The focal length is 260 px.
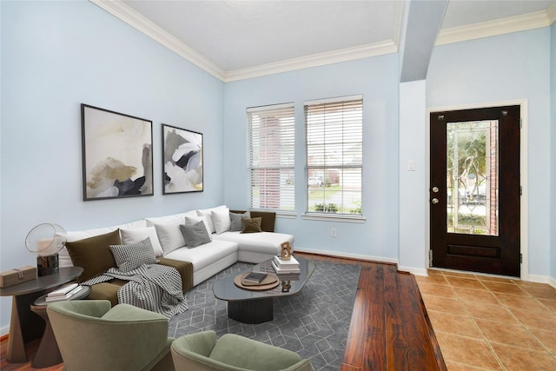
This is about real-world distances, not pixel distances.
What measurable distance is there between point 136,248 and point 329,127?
3286 millimetres

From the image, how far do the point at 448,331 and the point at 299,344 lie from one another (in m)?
1.33

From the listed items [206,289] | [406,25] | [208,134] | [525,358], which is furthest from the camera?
[208,134]

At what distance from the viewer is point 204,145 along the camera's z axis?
15.0 ft

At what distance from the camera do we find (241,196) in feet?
16.3

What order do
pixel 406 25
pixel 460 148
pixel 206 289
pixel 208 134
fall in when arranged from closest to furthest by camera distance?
pixel 406 25 < pixel 206 289 < pixel 460 148 < pixel 208 134

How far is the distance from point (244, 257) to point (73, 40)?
323 centimetres

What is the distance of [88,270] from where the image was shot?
235 cm

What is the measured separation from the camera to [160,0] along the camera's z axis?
2.93m

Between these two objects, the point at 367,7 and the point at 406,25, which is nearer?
the point at 406,25

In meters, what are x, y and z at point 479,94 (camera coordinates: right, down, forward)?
(2.70, -1.22, 3.49)

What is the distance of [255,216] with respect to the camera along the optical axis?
4.58 meters

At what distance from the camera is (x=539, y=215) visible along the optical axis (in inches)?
129

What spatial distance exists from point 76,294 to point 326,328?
2009 millimetres

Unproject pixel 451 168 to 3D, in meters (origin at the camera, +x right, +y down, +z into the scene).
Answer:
(2.44, -0.23, 3.66)

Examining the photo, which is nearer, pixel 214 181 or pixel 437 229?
pixel 437 229

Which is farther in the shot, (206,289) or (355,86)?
(355,86)

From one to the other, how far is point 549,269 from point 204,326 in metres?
4.12

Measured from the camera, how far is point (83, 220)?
2736mm

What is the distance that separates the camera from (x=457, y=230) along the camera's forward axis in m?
3.66

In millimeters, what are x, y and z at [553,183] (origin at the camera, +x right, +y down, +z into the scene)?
(3359, -21, 3164)

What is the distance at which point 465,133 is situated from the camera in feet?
11.8

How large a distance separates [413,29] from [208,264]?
11.1 feet
